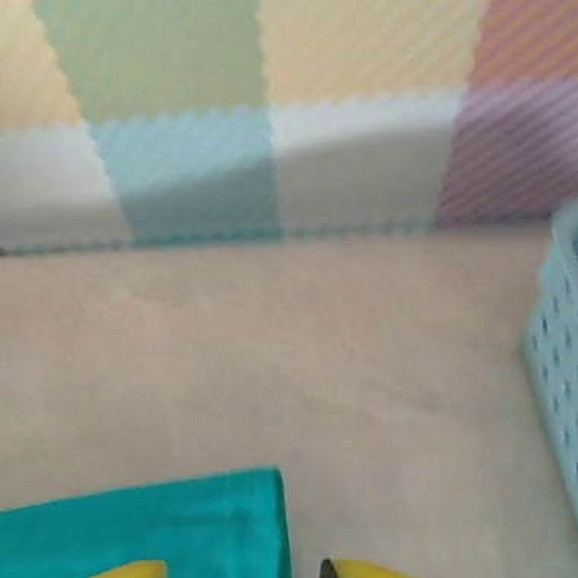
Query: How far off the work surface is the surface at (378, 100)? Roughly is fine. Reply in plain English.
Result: Its height is 8cm.
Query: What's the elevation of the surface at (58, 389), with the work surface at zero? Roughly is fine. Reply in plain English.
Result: Its height is 0cm.
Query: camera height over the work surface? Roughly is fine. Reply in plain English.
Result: It's 27cm up.
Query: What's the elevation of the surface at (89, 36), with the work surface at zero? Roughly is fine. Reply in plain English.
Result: Its height is 12cm.
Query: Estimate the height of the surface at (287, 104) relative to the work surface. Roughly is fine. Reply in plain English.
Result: Its height is 8cm.
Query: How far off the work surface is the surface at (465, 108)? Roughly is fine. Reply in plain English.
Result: It's 7cm up.
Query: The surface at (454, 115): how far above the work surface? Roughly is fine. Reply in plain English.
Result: It's 6cm up.
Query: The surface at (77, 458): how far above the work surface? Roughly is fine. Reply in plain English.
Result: It's 0cm up.
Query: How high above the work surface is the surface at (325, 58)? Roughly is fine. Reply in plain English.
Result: It's 10cm up.
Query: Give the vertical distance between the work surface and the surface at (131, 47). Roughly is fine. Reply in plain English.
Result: Its height is 11cm.
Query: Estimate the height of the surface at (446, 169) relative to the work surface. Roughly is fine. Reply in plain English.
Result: It's 3cm up.
